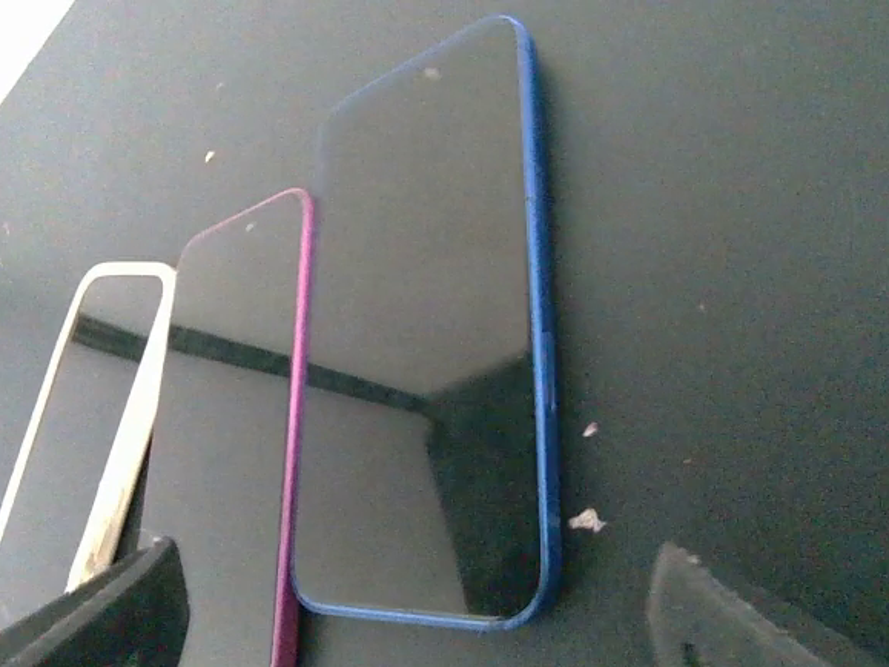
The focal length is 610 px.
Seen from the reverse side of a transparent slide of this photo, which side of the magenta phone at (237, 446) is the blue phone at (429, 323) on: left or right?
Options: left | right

left

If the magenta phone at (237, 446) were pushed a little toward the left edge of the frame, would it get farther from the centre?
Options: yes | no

yes

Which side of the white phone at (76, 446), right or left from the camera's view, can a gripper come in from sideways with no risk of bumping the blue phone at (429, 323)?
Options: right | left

left

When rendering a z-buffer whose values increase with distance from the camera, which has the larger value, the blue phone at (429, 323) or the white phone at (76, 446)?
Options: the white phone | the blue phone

the white phone

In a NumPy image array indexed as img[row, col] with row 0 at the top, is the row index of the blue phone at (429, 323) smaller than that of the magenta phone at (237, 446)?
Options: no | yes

yes

